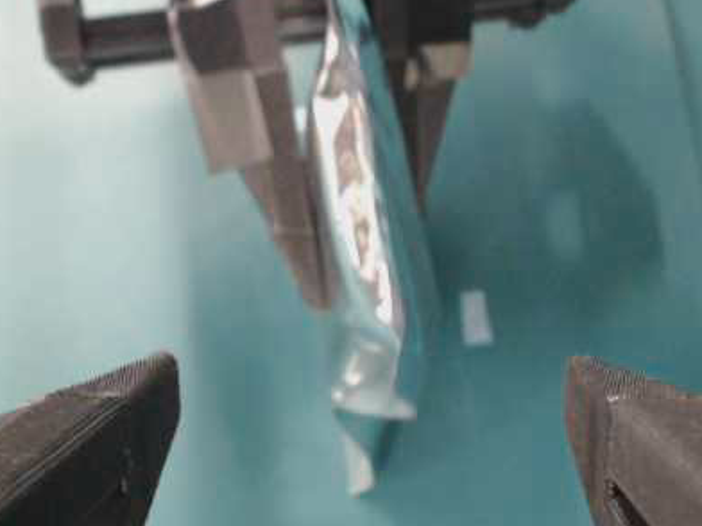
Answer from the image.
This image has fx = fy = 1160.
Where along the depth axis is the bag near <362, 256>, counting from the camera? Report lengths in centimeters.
From the viewpoint of this photo, the bag near <362, 256> is 26.5 cm away.
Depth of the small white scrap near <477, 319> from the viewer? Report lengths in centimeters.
The camera sees the small white scrap near <477, 319> at a depth of 39.5 cm.
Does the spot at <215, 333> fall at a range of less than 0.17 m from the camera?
No
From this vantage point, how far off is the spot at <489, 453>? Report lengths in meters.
The z-distance from the camera to the spot at <489, 453> is 0.378 m.
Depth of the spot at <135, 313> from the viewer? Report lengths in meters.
The spot at <135, 313> has a depth from the camera of 0.394 m.
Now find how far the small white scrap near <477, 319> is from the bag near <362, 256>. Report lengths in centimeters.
The actual distance between the bag near <362, 256> and the small white scrap near <477, 319> is close to 13.8 cm.
